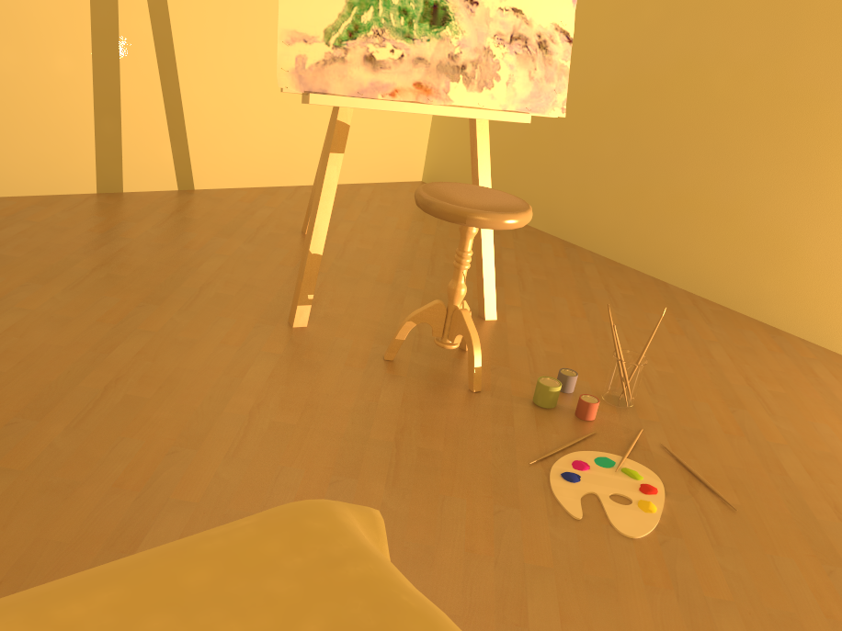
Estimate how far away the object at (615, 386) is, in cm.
251.7
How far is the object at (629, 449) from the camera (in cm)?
226.8
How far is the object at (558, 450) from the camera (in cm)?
222.9
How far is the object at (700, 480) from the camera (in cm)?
219.8
